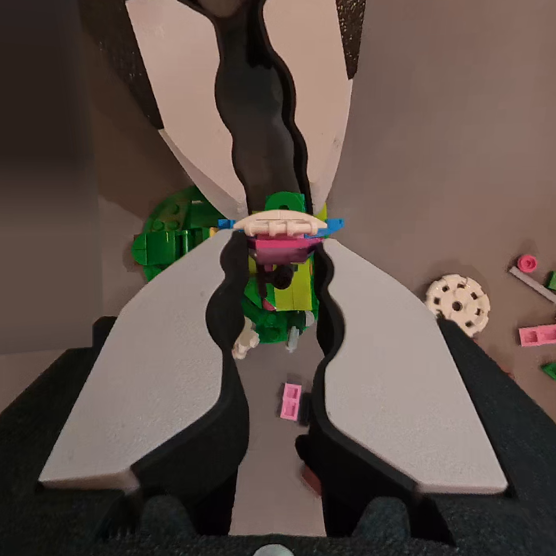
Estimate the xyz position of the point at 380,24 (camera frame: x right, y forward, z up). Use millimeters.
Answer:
(50, 208, 123)

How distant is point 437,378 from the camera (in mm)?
79

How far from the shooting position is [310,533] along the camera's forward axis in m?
0.205

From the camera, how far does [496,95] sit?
19.7cm

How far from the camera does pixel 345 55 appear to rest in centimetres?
15.6

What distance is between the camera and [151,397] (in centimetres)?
7.5

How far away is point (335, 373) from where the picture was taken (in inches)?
3.14

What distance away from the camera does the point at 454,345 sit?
86 millimetres

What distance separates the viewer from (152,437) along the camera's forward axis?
0.068 m

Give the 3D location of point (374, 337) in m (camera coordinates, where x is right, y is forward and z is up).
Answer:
(0.020, 0.088, -0.012)

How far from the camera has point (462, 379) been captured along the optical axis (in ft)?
0.260
